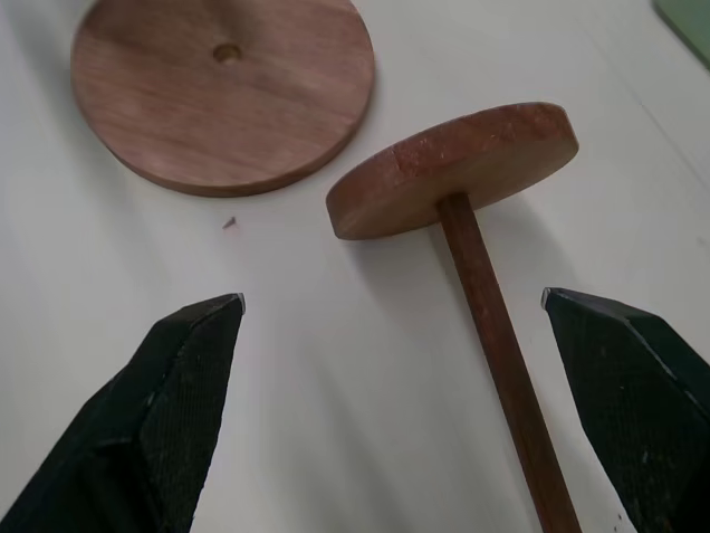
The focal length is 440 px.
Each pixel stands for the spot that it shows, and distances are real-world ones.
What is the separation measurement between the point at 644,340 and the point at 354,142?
17.5cm

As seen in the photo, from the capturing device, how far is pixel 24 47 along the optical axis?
214 mm

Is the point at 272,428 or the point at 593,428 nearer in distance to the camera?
the point at 593,428

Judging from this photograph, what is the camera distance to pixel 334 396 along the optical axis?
0.594ft

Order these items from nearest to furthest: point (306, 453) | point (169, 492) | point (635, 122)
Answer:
point (169, 492) → point (306, 453) → point (635, 122)

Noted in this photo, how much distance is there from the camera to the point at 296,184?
0.688 ft

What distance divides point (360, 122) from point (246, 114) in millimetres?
55

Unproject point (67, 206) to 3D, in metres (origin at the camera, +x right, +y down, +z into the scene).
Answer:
(-0.128, -0.027, 0.193)

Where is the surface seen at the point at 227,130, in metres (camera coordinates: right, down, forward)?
(-0.059, -0.063, 0.203)

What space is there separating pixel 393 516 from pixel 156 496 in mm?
134

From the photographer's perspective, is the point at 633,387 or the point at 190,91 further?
the point at 190,91

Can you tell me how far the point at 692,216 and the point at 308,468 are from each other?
0.233 meters

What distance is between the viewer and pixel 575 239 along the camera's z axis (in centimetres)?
21.7

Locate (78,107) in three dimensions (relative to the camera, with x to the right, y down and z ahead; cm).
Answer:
(-12.6, -7.3, 19.8)

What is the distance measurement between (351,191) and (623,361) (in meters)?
0.088

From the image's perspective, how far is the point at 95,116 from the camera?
197 mm

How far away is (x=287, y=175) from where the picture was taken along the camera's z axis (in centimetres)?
20.3

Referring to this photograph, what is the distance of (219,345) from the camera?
86 millimetres

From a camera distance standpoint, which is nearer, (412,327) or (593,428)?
(593,428)

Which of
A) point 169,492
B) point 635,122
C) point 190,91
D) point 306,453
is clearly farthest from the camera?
point 635,122

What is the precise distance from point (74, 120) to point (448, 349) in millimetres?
204

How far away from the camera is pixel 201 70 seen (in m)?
0.210

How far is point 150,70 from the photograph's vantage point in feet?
0.677
